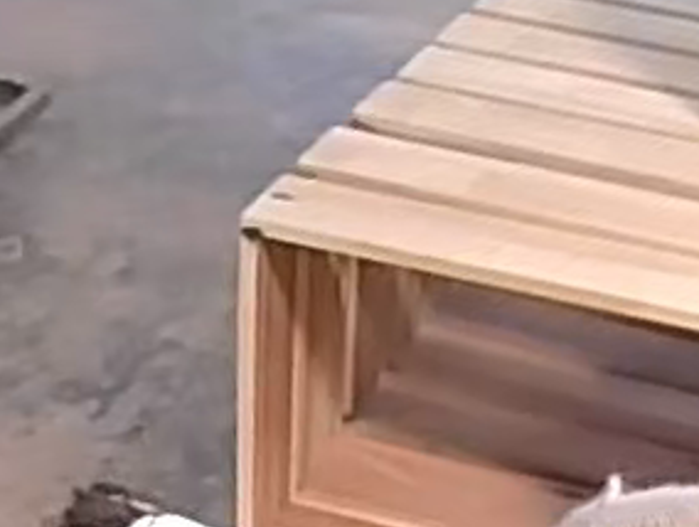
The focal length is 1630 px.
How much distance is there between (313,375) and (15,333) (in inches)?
48.32

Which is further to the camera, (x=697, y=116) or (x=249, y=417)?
(x=697, y=116)

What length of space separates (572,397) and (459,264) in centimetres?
50.2

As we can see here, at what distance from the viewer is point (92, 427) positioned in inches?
95.81

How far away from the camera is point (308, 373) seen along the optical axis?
1.54m

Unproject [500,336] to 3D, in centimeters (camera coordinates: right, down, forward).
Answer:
(17.0, 8.1, 182.3)

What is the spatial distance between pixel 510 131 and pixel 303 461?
37.3 cm

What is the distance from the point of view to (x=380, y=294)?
1677 millimetres

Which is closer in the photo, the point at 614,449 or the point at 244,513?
the point at 244,513

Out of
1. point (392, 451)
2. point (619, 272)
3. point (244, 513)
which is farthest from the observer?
point (392, 451)

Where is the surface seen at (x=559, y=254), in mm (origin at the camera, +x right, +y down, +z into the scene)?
(172, -7, 1325)

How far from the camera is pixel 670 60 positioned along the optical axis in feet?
5.60

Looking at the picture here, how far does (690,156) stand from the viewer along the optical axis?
4.934 ft

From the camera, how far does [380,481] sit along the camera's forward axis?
5.172 ft

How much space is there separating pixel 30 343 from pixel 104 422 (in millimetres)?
278

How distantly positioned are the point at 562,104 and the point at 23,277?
1.47 m

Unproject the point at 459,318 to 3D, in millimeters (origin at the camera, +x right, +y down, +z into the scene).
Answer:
(125, 63, 1849)

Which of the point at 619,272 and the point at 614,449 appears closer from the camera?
the point at 619,272

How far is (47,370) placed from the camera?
2574 millimetres

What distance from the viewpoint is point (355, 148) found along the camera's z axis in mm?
1447

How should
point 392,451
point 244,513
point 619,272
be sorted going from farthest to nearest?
1. point 392,451
2. point 244,513
3. point 619,272

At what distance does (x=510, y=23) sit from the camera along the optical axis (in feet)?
5.75

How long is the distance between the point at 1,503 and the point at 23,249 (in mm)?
718
